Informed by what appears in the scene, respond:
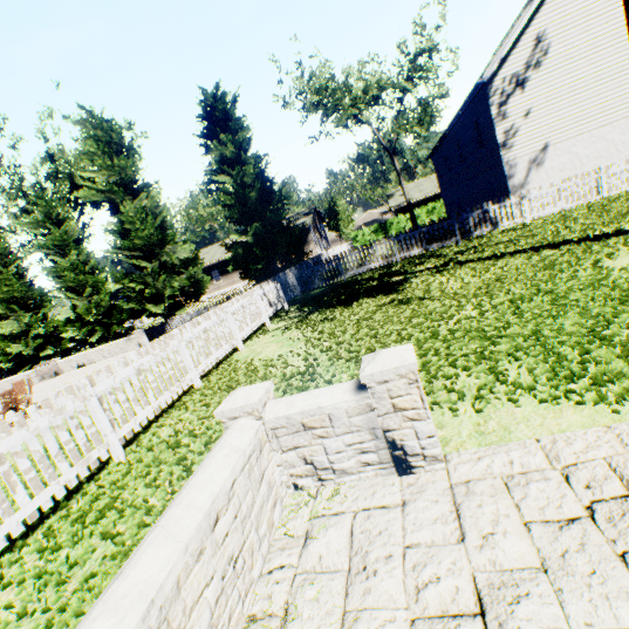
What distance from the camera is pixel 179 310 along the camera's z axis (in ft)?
73.9

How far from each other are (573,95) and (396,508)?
62.6 feet

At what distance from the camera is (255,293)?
1304cm

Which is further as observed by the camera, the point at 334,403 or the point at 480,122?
the point at 480,122

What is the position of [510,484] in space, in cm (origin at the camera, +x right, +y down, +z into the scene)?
(139, 121, 266)

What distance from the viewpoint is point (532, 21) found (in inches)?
606

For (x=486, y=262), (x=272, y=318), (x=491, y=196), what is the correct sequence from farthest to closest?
(x=491, y=196)
(x=272, y=318)
(x=486, y=262)

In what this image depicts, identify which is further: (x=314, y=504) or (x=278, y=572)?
(x=314, y=504)

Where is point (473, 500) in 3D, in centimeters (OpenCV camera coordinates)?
(112, 132, 262)

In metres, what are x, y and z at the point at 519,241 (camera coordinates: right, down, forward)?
(6.34, -2.23, 11.95)

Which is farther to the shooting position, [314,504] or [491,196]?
[491,196]

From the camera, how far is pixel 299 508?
3.12 metres

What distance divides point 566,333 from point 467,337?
1.22m

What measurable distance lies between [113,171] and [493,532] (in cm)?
2453

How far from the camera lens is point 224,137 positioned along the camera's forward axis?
21433 millimetres

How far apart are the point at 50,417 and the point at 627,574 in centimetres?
590

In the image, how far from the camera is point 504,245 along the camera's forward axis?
487 inches

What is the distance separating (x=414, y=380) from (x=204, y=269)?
1767 inches

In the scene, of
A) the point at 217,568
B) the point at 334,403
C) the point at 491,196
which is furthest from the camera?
the point at 491,196

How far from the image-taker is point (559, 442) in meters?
2.91

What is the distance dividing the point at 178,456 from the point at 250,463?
2666 mm

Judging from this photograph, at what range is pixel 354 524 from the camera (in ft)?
9.09

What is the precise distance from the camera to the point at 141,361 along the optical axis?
6762mm
